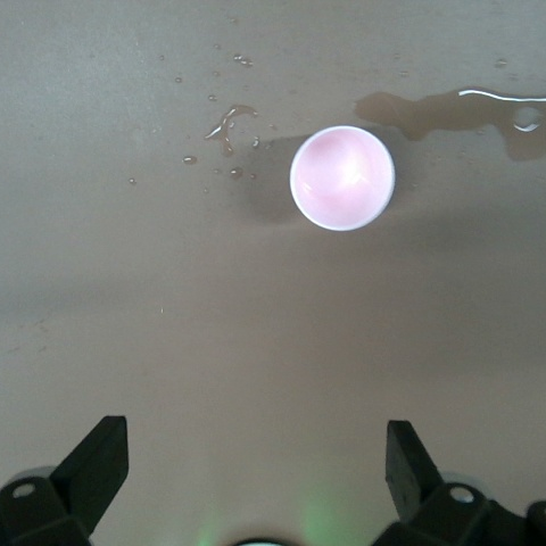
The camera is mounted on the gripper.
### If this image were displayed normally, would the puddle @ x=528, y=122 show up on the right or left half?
right

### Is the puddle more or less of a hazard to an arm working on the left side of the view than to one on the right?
less

